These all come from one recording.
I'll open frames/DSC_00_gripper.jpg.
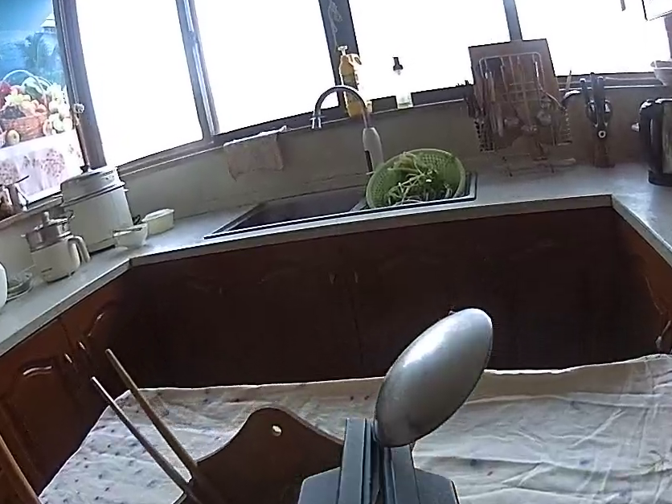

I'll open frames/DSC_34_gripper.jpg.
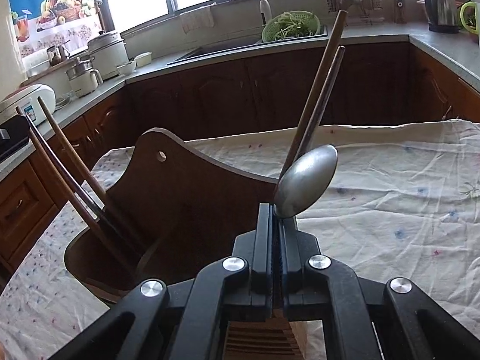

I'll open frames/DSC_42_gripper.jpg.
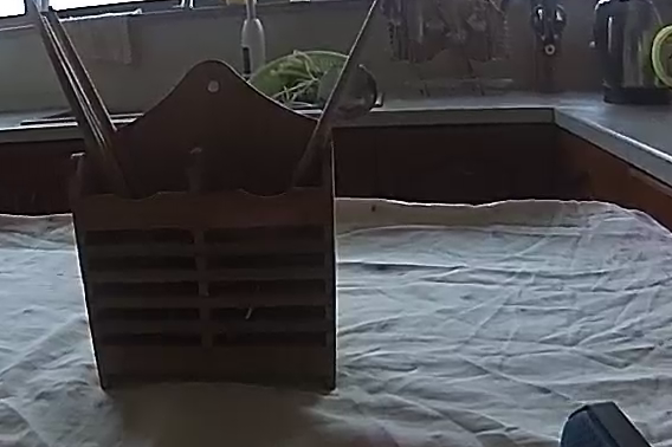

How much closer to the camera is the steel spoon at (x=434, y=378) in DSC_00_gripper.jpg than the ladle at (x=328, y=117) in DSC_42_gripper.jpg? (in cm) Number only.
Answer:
31.4
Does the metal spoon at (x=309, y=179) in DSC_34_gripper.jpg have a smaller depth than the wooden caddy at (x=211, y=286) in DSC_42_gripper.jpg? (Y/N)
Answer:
Y.
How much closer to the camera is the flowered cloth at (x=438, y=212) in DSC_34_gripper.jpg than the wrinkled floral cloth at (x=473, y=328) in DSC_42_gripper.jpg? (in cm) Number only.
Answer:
20.7
